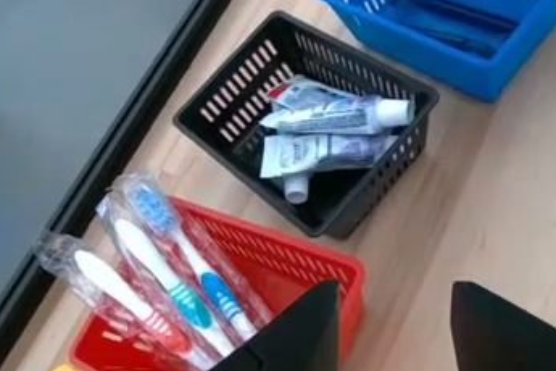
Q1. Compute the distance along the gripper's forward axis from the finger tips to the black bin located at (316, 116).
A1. Close to 247 millimetres.

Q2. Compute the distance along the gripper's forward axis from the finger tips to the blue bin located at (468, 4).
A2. Close to 327 millimetres.

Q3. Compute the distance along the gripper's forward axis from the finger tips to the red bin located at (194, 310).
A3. Close to 161 millimetres.

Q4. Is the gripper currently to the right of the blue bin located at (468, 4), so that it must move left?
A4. Nope

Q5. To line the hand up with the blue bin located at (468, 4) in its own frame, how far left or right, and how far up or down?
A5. Move the gripper 77 millimetres right and 73 millimetres up.

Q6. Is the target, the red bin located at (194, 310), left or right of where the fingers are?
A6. The answer is left.

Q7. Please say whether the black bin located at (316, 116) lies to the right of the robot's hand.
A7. Nope

